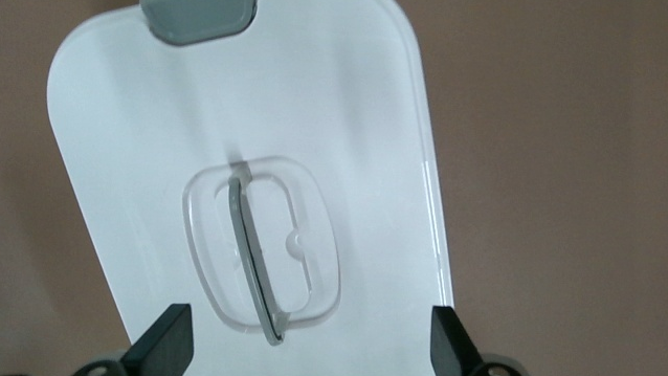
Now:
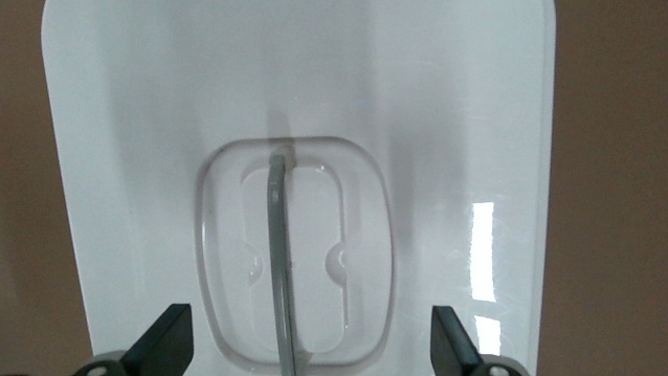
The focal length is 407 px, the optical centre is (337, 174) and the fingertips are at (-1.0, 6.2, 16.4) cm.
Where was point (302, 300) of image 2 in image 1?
[274, 276]
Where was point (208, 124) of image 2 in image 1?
[183, 159]
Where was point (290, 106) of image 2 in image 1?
[239, 139]
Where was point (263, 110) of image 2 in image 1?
[220, 144]
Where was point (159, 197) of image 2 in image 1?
[157, 218]
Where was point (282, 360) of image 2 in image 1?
[262, 324]
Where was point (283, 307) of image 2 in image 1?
[255, 286]
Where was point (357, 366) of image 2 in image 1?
[323, 317]
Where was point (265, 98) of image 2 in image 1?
[220, 136]
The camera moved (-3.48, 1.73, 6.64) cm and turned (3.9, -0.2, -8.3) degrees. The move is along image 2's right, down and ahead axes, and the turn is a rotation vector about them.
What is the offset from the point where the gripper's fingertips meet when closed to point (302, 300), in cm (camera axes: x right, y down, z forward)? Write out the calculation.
Same point in image 1: (274, 276)
Lens distortion: small
Without the rotation = (274, 276) rotated by (-3.9, 0.2, 8.3) degrees = (258, 295)
Disparity in x = 258 − 302 = -44 px
Pixels from centre = 258 − 337 = -79 px
Depth = (focal length × move right − pixels from centre × move ahead) ÷ disparity = (407 × (-3.48) − (-79) × 6.64) ÷ (-44) = (-1416.36 − (-524.56)) ÷ (-44) = -891.8 ÷ (-44) = 20.3 cm
Right of the camera = (x − centre x) × depth ÷ focal length = (302 − 337) × 20.3 ÷ 407 = -1.7 cm
Down from the camera = (y − centre y) × depth ÷ focal length = (300 − 174) × 20.3 ÷ 407 = 6.3 cm
Offset = (right, down, depth) − fingertips = (-1.7, 6.3, 20.3) − (-1.0, 6.2, 16.4) = (-0.7, 0.1, 3.9) cm
Would closing now pinch that exact spot? no
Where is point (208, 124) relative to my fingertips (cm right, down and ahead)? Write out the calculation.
Same point in image 1: (183, 159)
Lens distortion: small
Without the rotation = (183, 159) rotated by (-3.9, 0.2, 8.3) degrees = (187, 165)
Disparity in y = 165 − 124 = 41 px
Pixels from centre = 165 − 174 = -9 px
Depth = (focal length × move down − pixels from centre × move ahead) ÷ disparity = (407 × 1.73 − (-9) × 6.64) ÷ 41 = (704.11 − (-59.76)) ÷ 41 = 763.87 ÷ 41 = 18.6 cm
Right of the camera = (x − centre x) × depth ÷ focal length = (208 − 337) × 18.6 ÷ 407 = -5.9 cm
Down from the camera = (y − centre y) × depth ÷ focal length = (124 − 174) × 18.6 ÷ 407 = -2.3 cm
Offset = (right, down, depth) − fingertips = (-5.9, -2.3, 18.6) − (-1.0, 6.2, 16.4) = (-4.9, -8.5, 2.2) cm
Would closing now pinch that exact spot? no
